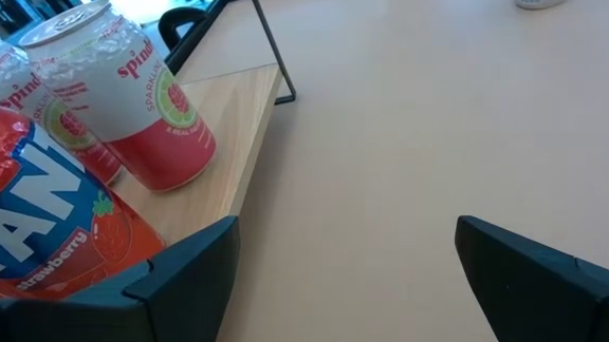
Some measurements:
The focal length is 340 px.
farther one between the spot at (232, 59) and the spot at (377, 292): the spot at (232, 59)
measured distance the spot at (62, 260) to the spot at (512, 106): 13 in
more distant of the spot at (512, 106) / the spot at (63, 274): the spot at (512, 106)
farther item, the spot at (250, 96) vs the spot at (62, 260): the spot at (250, 96)
measured depth of the spot at (22, 101): 9 in
